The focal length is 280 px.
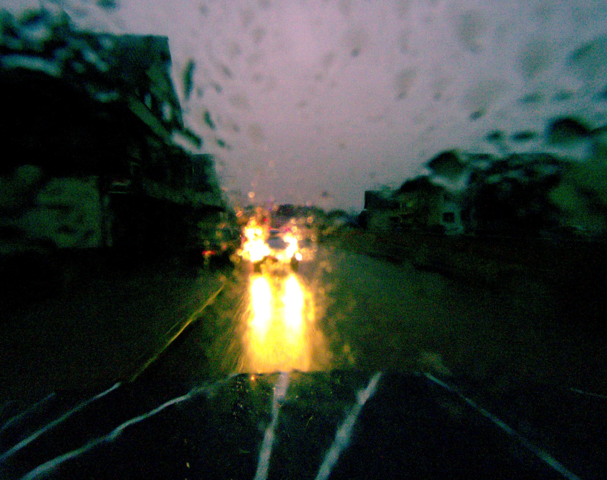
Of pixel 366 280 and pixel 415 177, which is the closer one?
pixel 366 280

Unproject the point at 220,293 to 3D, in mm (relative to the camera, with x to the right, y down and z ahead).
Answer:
(-2258, 1437, 7445)

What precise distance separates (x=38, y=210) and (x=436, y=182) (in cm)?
5032

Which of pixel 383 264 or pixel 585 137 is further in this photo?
pixel 585 137

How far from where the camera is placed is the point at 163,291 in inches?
292

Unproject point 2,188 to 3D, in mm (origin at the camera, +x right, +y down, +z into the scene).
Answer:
(-10462, -1755, 8985)

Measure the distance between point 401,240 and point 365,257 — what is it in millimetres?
1880

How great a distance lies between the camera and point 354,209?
165 feet

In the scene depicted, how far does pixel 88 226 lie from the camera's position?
9.52 metres

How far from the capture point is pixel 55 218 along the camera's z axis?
9.35 m

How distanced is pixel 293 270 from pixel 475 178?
32.6 metres

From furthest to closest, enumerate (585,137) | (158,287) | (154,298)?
(585,137)
(158,287)
(154,298)

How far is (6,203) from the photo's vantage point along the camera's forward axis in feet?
29.6

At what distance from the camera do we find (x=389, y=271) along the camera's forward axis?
32.9ft

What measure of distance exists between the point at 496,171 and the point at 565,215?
33.0ft

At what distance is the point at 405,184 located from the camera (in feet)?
168

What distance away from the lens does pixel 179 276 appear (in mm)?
9633

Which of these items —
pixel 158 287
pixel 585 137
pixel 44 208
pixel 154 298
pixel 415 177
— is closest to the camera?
pixel 154 298

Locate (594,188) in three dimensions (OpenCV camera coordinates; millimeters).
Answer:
(21784, -3834, 22382)

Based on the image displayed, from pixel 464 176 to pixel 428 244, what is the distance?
30.3 metres

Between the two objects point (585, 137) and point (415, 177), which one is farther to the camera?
point (415, 177)

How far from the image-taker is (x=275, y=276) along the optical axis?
10.7 m

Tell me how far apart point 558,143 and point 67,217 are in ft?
111
